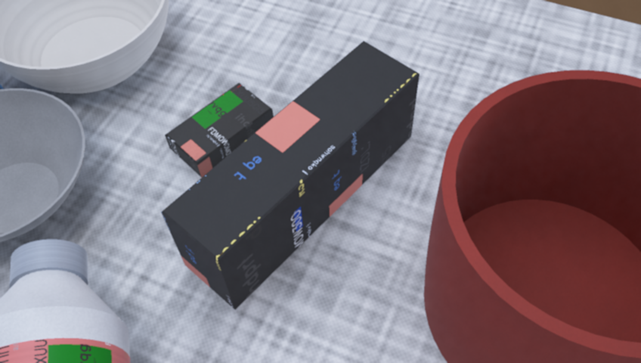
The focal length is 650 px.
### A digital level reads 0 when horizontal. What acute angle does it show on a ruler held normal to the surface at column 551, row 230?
90°.

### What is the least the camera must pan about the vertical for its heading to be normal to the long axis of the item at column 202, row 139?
44°.

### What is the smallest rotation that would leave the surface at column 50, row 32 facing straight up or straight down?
45°.

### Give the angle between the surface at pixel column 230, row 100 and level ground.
0°.

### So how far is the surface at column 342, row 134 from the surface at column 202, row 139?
8.5 centimeters.

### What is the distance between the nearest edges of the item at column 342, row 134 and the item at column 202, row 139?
2.8 centimeters.

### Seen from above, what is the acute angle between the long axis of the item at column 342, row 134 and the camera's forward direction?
45°.

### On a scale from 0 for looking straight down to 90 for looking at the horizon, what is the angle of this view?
34°.

